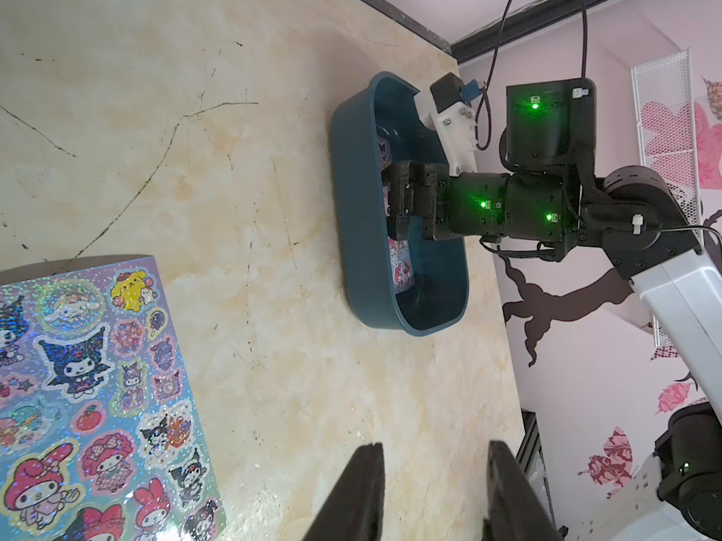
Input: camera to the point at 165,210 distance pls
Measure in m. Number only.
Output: 0.258
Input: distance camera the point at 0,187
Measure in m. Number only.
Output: 0.206
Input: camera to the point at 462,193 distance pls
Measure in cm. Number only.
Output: 32.9
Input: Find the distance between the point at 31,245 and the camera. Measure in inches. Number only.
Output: 8.4
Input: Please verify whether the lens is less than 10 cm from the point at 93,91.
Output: Nope.
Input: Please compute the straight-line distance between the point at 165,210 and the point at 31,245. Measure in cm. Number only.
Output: 6.4
